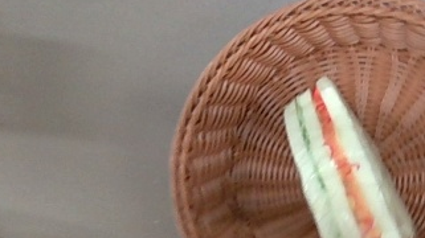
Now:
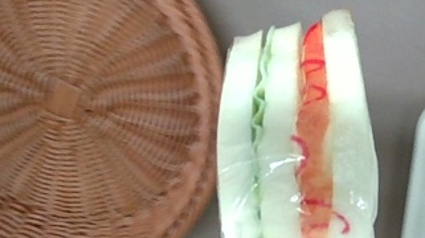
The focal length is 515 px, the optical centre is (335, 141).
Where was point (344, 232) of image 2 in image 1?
out of view
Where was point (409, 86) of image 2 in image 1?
out of view
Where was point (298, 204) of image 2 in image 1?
out of view
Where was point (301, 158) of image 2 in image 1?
out of view
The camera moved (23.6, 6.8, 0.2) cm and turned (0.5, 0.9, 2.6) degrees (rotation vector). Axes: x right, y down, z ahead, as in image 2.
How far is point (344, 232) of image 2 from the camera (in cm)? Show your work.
Same point in image 1: out of view, so can't triangulate
Depth by eye: about 13.6 cm
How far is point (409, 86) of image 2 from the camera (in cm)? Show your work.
Same point in image 1: out of view, so can't triangulate
Depth by eye: about 41.9 cm
